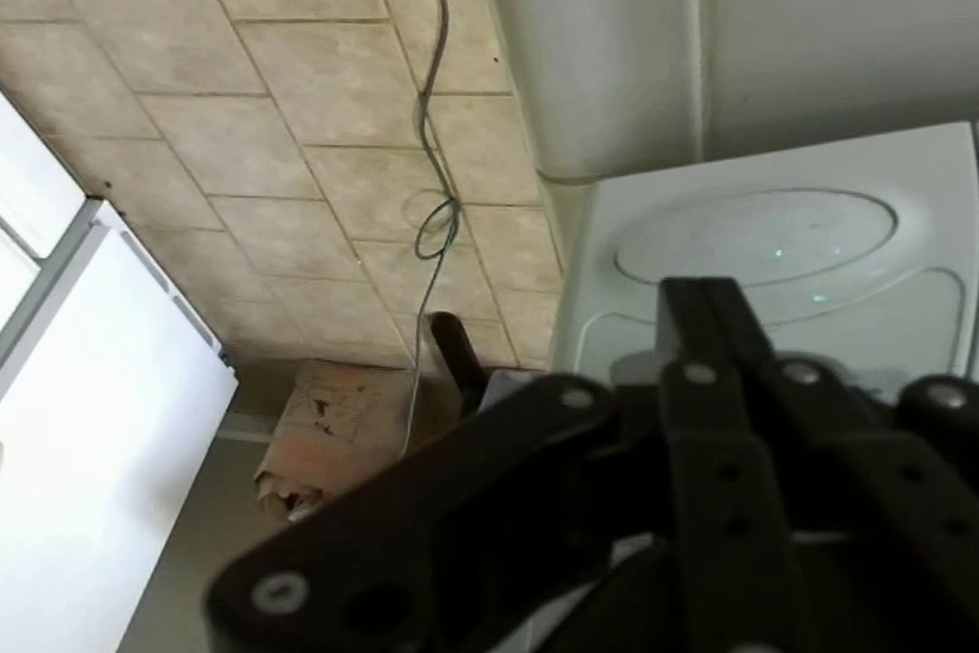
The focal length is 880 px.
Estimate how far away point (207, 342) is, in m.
2.57
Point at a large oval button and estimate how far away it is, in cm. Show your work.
Pixel: (758, 237)
Edge pixels: (617, 258), (894, 218)
Apparent size = sqrt((894 - 617)^2 + (258 - 218)^2) = 280 px
Real size: about 6.3 cm
Depth = focal length * real size / apparent size = 880 * 6.3 / 280 = 19.8 cm
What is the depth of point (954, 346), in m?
0.17
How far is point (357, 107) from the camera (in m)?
1.70
